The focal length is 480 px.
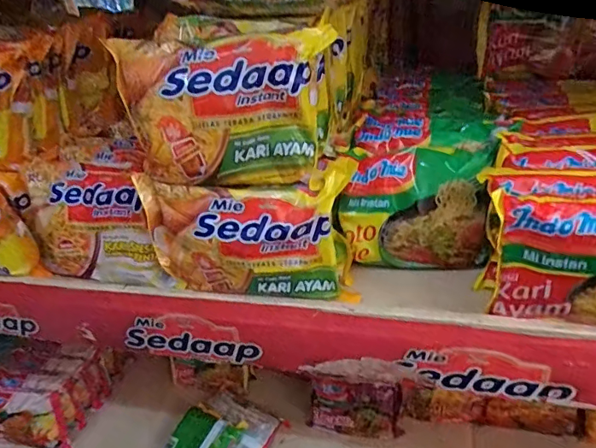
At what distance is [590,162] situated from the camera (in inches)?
12.51

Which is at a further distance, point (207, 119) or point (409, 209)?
point (409, 209)

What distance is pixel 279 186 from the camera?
0.326 meters

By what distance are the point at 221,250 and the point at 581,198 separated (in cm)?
22.8

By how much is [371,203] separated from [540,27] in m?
0.286

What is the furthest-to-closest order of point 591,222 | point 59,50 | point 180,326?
point 59,50
point 180,326
point 591,222

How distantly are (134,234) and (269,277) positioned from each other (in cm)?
12.5

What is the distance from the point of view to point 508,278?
0.294m

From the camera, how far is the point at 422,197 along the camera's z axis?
362mm

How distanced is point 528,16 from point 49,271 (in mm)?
530

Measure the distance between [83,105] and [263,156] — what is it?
0.922 feet

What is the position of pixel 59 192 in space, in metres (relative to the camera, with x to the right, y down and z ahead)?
(-0.200, -0.026, 0.400)

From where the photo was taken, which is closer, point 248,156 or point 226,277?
point 248,156

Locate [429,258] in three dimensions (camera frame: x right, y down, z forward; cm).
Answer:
(10.3, 2.7, 37.4)

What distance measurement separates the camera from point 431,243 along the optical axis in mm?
369

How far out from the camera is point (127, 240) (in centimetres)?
39.4

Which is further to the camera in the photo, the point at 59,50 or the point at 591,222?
the point at 59,50

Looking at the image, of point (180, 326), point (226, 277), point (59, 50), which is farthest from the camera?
point (59, 50)

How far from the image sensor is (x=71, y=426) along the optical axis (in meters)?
0.791

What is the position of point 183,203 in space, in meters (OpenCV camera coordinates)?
(-0.082, -0.015, 0.339)

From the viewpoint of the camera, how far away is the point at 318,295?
1.143ft

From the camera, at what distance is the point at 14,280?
0.428 meters

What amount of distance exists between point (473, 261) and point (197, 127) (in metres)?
0.232
